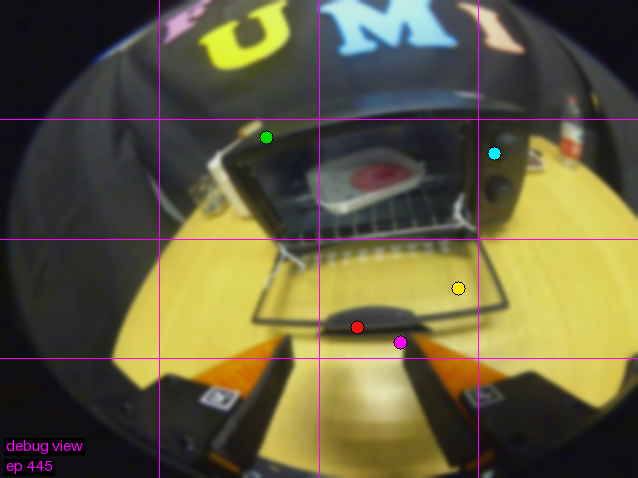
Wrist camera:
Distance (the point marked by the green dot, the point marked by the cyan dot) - 9 inches
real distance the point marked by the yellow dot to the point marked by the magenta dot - 4 inches
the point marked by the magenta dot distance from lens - 7 inches
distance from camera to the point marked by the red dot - 7 inches
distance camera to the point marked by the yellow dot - 8 inches
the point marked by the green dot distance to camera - 8 inches
